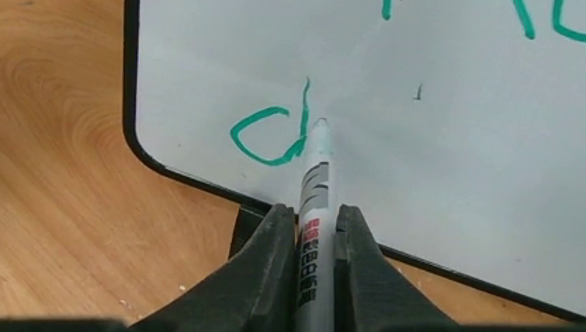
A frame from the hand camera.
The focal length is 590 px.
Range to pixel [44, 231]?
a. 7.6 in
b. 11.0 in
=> b
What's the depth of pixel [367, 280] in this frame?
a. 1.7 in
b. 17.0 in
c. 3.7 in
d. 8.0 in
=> c
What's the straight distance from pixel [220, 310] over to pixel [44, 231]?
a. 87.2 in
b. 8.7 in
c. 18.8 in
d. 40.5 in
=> b
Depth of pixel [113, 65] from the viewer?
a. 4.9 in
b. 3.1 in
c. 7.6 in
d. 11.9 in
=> d
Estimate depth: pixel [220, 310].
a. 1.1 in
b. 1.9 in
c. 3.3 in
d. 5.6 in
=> c
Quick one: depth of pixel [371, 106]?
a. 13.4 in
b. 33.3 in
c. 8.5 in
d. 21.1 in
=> c
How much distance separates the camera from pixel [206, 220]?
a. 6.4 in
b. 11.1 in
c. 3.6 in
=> b
